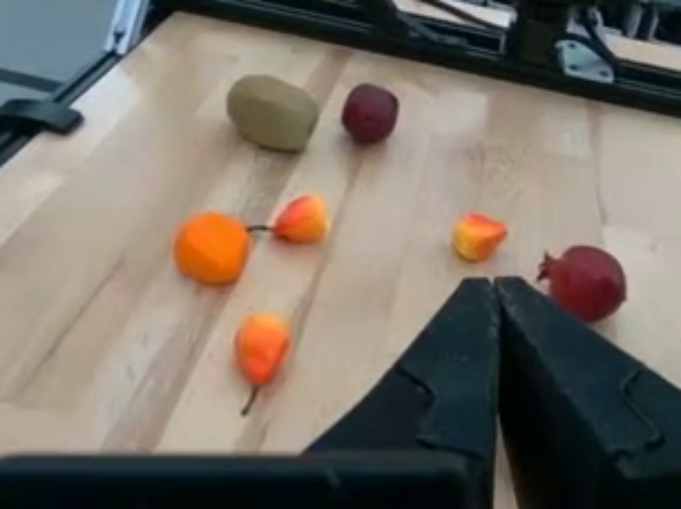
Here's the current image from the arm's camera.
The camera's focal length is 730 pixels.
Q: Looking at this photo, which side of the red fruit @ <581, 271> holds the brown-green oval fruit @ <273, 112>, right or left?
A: Left.
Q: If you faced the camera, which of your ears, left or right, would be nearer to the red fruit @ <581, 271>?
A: Left.
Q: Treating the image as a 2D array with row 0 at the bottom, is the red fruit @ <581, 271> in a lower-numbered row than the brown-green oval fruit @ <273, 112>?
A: Yes.
